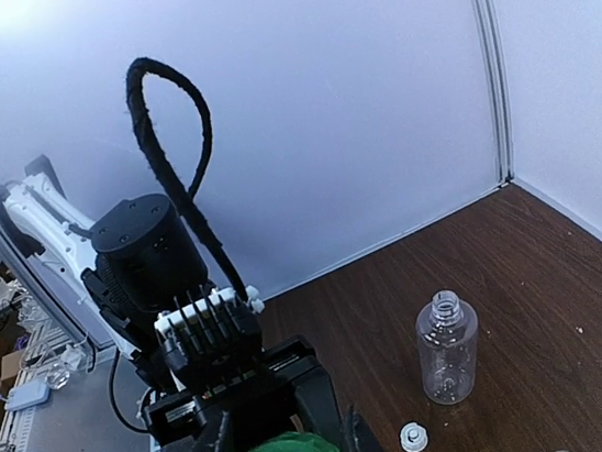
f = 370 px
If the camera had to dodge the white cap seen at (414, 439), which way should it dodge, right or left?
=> Left.
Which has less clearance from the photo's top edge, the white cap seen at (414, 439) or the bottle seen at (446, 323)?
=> The bottle.
